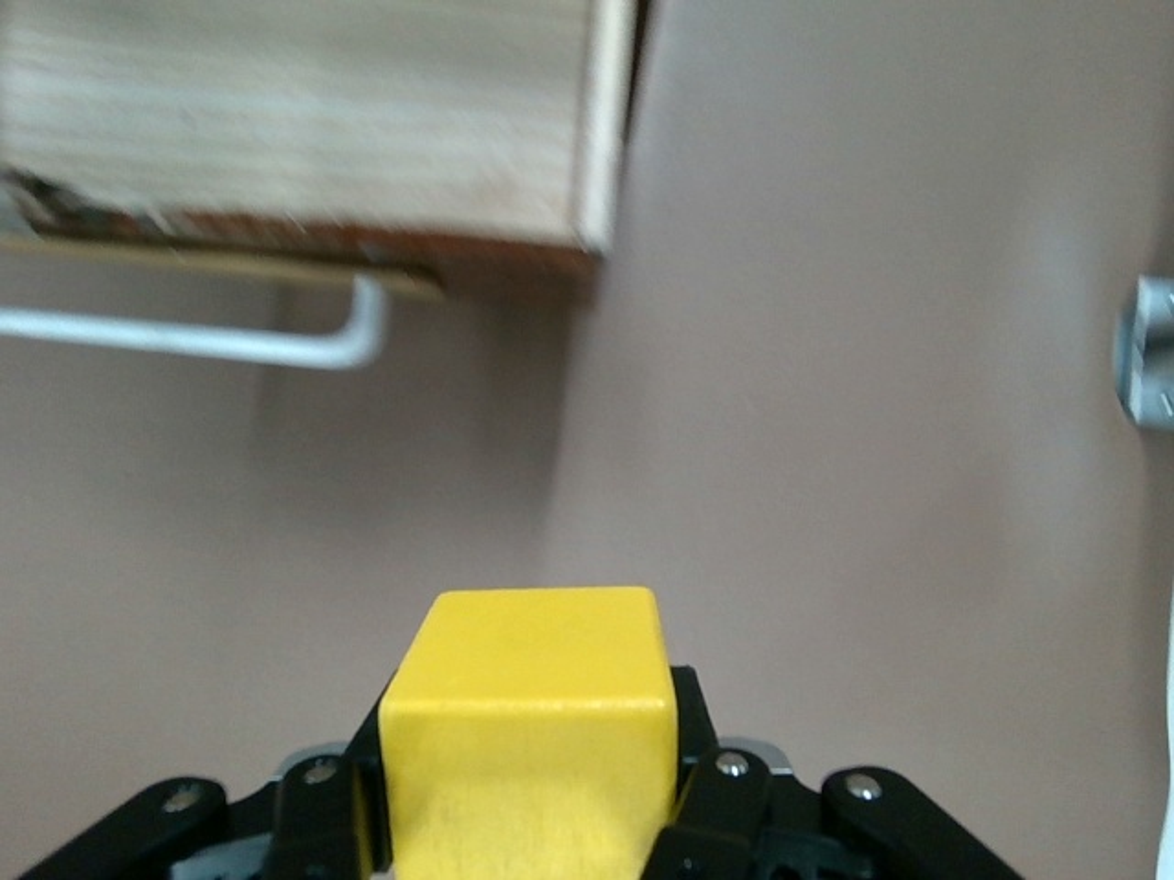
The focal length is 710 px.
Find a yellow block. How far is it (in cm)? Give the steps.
Position in the image: (527, 710)
Opposite edges: (380, 733), (675, 733)
Span in pixels = 675 - 380 = 295 px
Actual span ≈ 5.0 cm
Depth = focal length · actual span / span in pixels = 710 · 5.0 / 295 = 12.0 cm
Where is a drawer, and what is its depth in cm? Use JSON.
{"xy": [437, 138], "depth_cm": 28.4}
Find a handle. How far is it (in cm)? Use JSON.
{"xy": [353, 347], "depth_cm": 39.7}
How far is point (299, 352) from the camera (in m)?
0.396
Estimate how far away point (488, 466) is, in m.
0.398
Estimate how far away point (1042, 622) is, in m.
0.403
